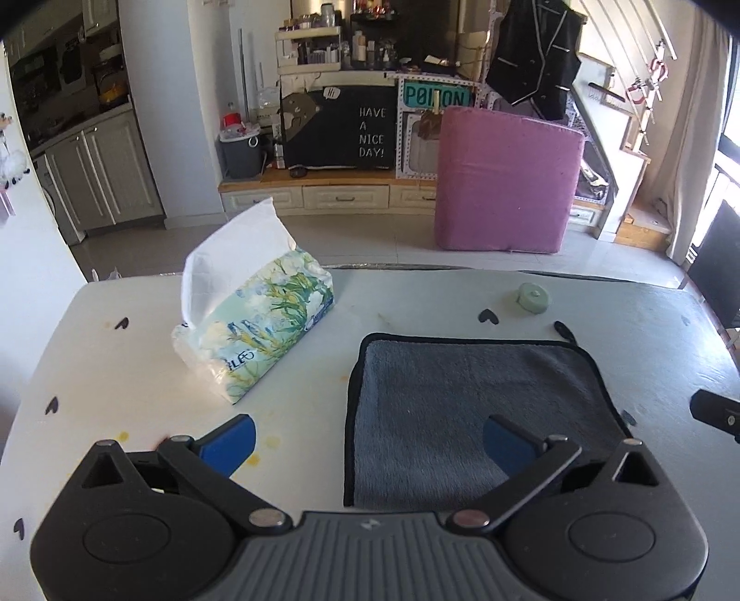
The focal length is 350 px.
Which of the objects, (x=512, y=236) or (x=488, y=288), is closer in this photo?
(x=488, y=288)

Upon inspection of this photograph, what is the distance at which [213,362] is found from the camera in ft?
0.97

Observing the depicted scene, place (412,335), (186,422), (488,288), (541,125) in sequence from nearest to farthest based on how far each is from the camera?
(186,422) < (412,335) < (488,288) < (541,125)

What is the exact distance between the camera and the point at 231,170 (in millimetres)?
1754

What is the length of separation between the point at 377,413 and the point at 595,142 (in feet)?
6.82

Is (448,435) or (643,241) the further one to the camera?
(643,241)

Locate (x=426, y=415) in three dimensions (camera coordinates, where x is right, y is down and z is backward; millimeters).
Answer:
(56, 76, -322)

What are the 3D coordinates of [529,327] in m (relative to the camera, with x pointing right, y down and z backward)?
(0.209, -0.012, -0.414)

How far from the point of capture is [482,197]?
1.52 m

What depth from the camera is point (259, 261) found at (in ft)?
1.13

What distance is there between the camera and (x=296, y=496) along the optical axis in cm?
28.3

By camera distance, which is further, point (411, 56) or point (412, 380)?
point (411, 56)

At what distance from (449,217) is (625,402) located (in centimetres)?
143.6

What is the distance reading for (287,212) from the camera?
74.87 inches

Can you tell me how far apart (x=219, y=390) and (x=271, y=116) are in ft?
6.70

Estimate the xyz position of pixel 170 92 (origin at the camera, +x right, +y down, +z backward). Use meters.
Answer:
(-1.042, -1.292, -1.249)

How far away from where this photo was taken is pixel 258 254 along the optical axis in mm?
345

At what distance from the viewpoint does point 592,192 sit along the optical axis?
5.601ft

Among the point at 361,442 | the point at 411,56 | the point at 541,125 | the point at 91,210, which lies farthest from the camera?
the point at 91,210

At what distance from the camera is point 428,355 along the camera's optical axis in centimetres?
37.3

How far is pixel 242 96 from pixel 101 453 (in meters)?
2.31

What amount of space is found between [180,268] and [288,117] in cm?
100.9

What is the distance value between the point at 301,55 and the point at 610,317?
1.79 m
